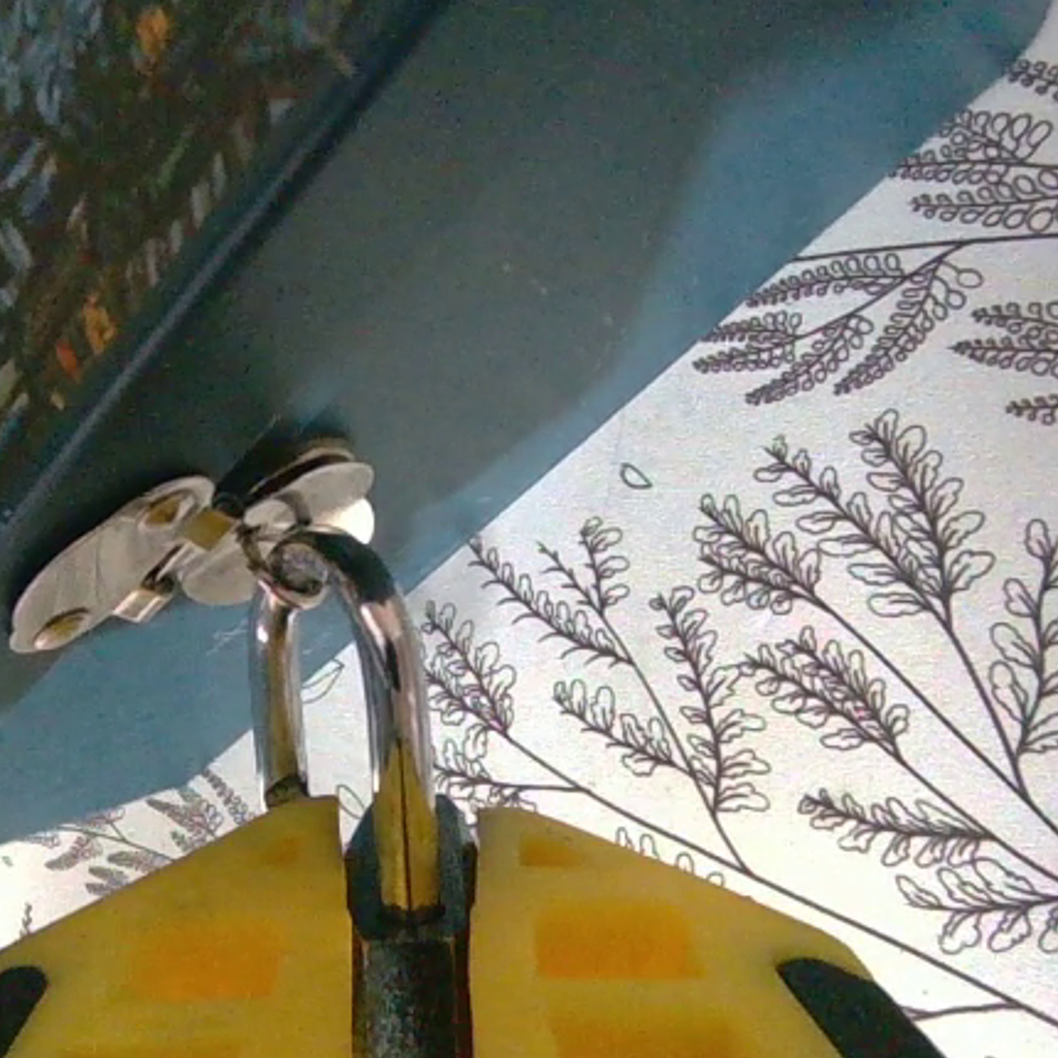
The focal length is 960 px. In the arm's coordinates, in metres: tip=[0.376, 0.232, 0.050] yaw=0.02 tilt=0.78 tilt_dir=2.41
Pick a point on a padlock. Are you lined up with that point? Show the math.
Padlock: pixel (436, 953)
Going straight down, the gripper lands at: (571, 783)
Offset right in the picture ≈ 0.014 m (as if seen from straight overhead; perspective puts the point's pixel left of the landing spot)
Offset up in the picture ≈ 0.000 m
Picture right, in the arm's axes = (cos(yaw), sin(yaw)) = (cos(0.02), sin(0.02)) = (1.000, 0.020)
Picture up, in the arm's axes = (-sin(yaw), cos(yaw)) = (-0.020, 1.000)
Move = offset right × picture right + offset up × picture up = 0.014 × (1.000, 0.020) + 0.000 × (-0.020, 1.000) = (0.014, 0.000) m
Goal = tip + move = (0.376, 0.232) + (0.014, 0.000) = (0.390, 0.232) m
Distance to move = √(0.014² + 0.000²) = 0.014 m
Lined up (within 0.02 m)? 0.014 < 0.02, so yes
